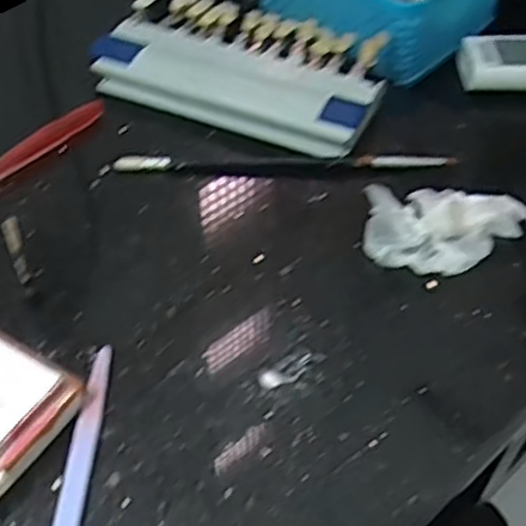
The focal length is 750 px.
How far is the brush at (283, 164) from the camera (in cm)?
41.3
